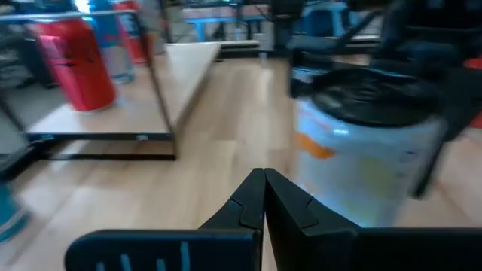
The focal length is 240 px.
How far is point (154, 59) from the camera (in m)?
0.55
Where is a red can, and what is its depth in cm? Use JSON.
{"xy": [65, 35], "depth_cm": 28.5}
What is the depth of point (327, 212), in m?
0.07
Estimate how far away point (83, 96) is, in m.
0.33
